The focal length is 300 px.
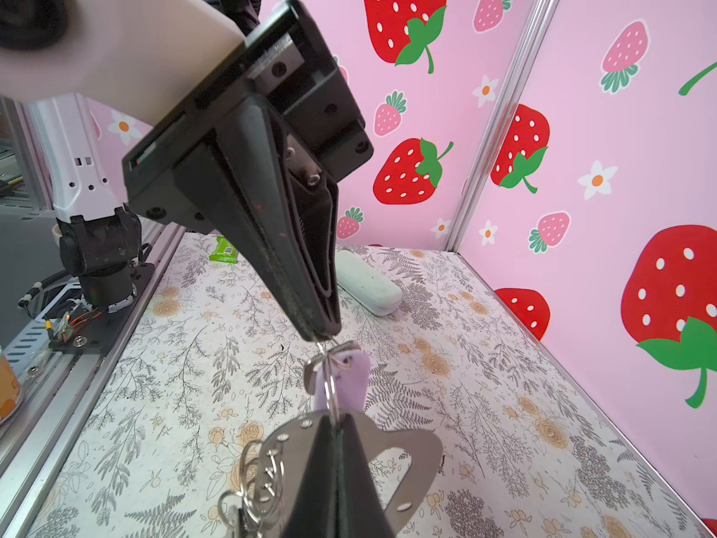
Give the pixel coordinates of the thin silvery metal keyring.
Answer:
(331, 391)

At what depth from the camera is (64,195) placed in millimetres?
333

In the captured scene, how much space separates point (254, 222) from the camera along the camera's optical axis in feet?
0.352

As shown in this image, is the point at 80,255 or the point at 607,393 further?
the point at 607,393

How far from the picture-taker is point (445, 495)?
352 mm

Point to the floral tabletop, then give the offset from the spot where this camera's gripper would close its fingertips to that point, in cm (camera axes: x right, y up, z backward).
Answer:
[494,372], offset (23.2, -11.3, -43.0)

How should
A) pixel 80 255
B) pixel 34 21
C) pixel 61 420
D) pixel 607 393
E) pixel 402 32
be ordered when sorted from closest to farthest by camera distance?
pixel 34 21
pixel 61 420
pixel 80 255
pixel 607 393
pixel 402 32

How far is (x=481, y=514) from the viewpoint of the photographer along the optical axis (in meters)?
0.344

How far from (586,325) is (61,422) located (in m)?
0.780

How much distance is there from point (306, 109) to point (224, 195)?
5.0cm

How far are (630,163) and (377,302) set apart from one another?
0.462 m

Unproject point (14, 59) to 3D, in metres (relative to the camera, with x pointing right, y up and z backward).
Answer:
(-0.078, 0.044, -0.061)

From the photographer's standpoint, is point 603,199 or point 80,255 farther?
point 603,199

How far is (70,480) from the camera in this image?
0.907ft

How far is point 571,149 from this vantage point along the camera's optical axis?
1.996ft

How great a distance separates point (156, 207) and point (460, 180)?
817mm

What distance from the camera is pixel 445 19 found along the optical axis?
0.636 meters

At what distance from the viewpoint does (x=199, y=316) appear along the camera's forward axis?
1.561 ft

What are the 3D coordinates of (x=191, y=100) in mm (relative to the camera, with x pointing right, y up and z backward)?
(-66, 62, -112)
